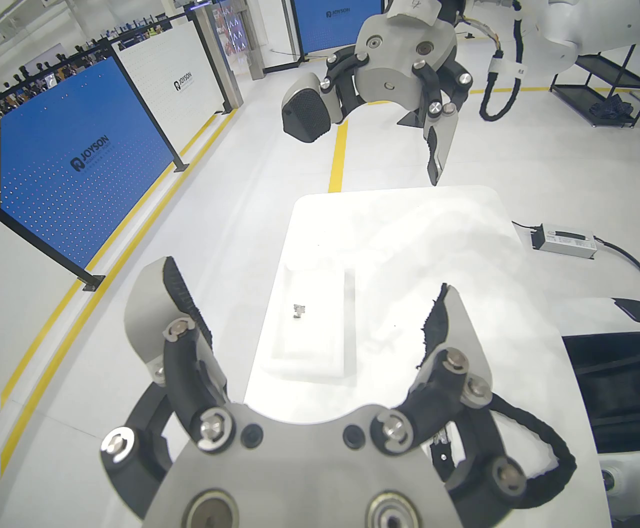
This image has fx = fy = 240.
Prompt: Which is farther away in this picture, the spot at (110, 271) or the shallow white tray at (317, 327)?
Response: the spot at (110, 271)

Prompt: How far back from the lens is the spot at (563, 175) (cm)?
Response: 147.9 cm

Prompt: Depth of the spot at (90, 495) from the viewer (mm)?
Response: 901 mm

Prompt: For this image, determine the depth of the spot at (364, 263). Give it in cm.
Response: 60.7 cm

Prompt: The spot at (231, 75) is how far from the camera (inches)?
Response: 127.7 in

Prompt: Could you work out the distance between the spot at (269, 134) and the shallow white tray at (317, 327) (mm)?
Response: 2731 mm

